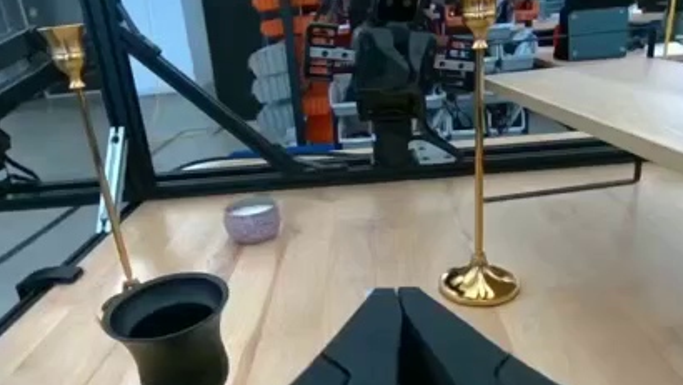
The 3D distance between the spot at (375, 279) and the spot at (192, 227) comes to 26.8 centimetres.
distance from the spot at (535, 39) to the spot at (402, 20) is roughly 187.1 centimetres
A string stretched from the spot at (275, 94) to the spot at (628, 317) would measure 251.2 centimetres.
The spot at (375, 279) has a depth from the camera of 49.1 centimetres.
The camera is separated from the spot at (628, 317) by 39.6 centimetres.
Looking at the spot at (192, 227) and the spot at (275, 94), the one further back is the spot at (275, 94).
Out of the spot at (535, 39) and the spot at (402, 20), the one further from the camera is the spot at (535, 39).
